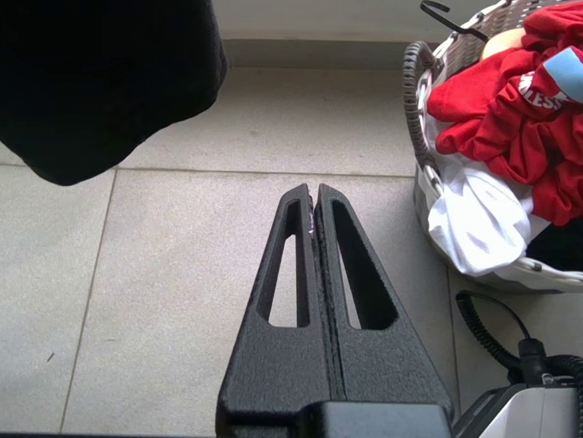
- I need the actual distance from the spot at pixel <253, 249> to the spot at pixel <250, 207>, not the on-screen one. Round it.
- About 3in
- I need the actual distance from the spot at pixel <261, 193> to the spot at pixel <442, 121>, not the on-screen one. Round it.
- About 16in
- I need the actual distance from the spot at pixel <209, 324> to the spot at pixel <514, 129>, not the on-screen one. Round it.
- About 20in
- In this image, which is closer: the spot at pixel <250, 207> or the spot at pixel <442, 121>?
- The spot at pixel <442, 121>
